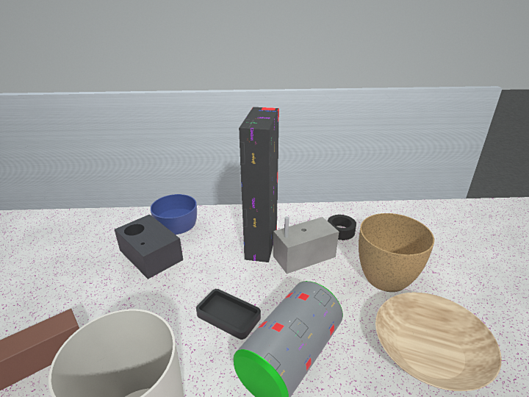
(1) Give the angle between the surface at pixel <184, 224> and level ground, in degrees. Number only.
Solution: 83
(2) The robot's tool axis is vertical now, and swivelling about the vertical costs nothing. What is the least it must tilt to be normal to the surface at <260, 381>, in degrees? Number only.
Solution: 90
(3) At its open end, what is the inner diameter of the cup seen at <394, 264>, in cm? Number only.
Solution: 8.9
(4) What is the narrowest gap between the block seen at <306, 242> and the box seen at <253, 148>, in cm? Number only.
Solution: 0.4
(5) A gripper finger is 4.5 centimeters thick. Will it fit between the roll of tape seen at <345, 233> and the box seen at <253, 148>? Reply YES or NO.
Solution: YES
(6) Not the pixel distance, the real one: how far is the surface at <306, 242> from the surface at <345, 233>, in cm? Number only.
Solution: 10.2
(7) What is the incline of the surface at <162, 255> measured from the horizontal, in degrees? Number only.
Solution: 90
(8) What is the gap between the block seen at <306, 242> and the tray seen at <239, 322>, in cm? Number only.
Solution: 8.2
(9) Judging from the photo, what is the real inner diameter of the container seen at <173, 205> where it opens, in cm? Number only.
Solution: 7.3
